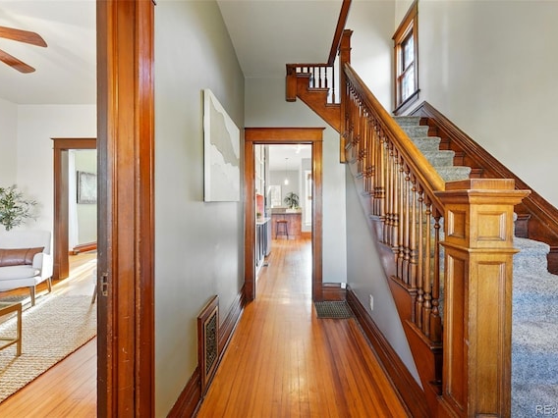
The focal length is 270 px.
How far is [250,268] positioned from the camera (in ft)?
11.5

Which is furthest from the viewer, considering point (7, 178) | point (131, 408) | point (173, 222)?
point (7, 178)

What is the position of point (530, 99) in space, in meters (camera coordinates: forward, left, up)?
(2.05, -1.92, 0.84)

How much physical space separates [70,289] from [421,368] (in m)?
4.51

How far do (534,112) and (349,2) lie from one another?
5.54ft

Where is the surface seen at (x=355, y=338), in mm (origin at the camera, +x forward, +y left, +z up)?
(2526, -708, -1198)

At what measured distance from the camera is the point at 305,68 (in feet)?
11.5

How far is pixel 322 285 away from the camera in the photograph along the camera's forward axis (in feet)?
11.5

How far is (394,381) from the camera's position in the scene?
71.7 inches

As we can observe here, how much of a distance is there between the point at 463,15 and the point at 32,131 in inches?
238

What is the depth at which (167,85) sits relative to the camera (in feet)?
4.30

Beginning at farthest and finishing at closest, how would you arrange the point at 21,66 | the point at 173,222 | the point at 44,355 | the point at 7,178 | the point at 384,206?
the point at 7,178 → the point at 21,66 → the point at 44,355 → the point at 384,206 → the point at 173,222

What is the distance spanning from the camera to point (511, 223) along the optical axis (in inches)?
37.9

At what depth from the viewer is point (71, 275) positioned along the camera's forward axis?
15.5 ft

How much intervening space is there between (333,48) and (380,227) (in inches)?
83.0

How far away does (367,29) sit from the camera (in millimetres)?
4631

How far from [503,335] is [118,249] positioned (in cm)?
143

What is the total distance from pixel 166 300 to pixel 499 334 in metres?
1.36

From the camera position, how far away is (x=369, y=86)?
15.2ft

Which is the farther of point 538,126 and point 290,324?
point 290,324

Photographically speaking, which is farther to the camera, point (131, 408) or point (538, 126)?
point (538, 126)

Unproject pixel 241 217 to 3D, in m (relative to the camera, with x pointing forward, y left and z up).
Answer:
(3.34, 0.46, -0.10)

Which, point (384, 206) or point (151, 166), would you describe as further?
point (384, 206)
